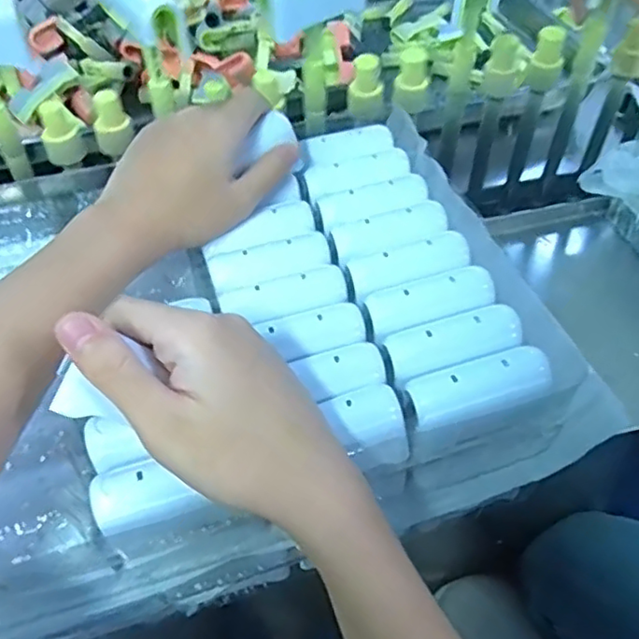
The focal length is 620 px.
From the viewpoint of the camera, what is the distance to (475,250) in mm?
386

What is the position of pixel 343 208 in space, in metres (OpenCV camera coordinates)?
(0.016, -0.073, 0.407)

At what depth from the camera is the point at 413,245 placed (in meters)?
0.38

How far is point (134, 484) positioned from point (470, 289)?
0.684 ft

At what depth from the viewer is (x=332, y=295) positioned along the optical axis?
36.3 cm

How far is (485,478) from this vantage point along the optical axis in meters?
0.36

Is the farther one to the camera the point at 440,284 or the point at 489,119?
the point at 489,119

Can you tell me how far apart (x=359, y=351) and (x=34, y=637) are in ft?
0.76

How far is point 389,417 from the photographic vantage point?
0.31 m

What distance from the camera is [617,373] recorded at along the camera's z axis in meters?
0.60

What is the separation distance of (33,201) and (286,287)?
0.643ft

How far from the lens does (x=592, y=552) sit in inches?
21.08

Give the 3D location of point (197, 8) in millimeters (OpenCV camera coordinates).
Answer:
(-138, -351, 699)

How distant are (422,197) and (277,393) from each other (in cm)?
21.6

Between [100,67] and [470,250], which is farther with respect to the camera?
[100,67]

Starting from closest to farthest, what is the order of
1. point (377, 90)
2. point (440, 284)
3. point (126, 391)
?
point (126, 391), point (440, 284), point (377, 90)

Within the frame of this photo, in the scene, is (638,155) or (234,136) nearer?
(234,136)

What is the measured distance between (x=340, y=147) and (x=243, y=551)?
281mm

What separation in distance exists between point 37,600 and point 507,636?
0.39m

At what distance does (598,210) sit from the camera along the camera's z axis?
2.045ft

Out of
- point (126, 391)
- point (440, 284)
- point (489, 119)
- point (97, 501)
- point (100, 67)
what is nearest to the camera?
point (126, 391)

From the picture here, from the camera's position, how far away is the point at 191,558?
330mm

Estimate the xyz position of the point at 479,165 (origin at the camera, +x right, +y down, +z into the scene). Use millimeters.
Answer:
(148, -142, 573)
